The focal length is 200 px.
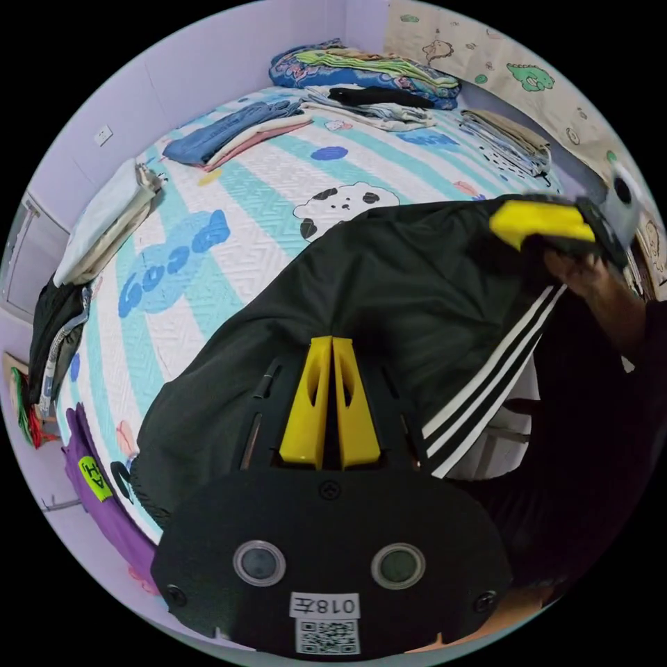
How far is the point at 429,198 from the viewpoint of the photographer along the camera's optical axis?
28.2 cm

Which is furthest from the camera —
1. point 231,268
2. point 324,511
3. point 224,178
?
point 224,178

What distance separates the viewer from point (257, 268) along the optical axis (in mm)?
242

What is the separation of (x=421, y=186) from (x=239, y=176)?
0.375m

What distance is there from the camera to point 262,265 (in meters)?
0.243

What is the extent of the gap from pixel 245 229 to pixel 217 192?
164 millimetres

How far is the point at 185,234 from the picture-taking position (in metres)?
0.263

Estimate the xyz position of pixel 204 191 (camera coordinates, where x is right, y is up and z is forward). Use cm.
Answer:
(-28.2, 31.8, 28.9)

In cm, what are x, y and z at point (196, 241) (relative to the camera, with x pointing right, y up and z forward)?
(-23.6, 16.6, 25.7)

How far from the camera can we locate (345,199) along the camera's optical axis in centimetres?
27.7

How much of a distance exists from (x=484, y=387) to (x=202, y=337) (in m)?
0.362

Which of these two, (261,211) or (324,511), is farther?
(261,211)

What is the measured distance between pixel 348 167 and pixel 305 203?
14.6 centimetres

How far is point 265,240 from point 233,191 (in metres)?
0.177

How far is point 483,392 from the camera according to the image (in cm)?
19.4

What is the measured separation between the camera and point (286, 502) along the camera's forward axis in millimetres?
43

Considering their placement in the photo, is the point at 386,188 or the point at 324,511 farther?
the point at 386,188

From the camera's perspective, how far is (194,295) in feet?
0.765

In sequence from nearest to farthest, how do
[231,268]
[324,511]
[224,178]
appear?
[324,511] < [231,268] < [224,178]

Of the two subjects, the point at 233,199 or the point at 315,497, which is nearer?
the point at 315,497

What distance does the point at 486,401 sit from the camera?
190mm

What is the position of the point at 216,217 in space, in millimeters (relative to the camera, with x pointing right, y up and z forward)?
(-212, 216, 269)

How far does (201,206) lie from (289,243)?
0.782 feet
